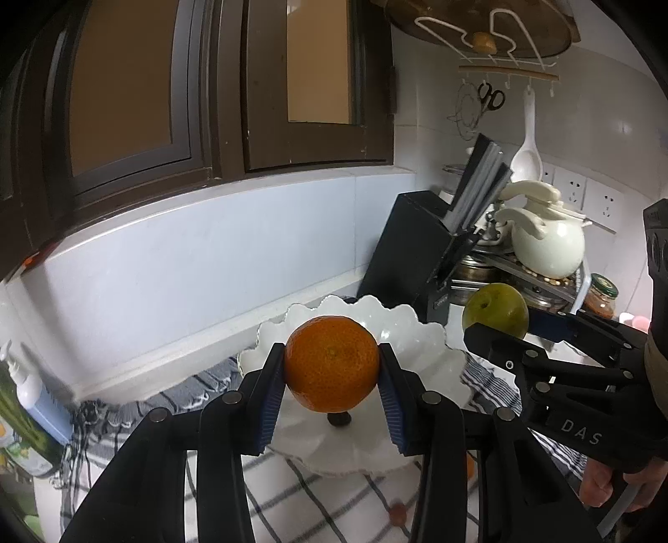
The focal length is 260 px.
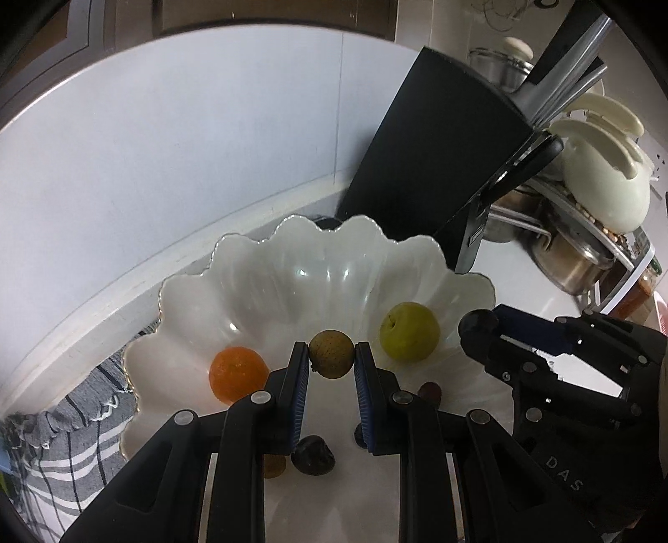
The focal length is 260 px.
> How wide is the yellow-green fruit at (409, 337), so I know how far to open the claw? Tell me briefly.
I'd put it at 4.8 centimetres.
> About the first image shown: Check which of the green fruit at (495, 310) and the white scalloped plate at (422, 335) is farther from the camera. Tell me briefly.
The farther one is the white scalloped plate.
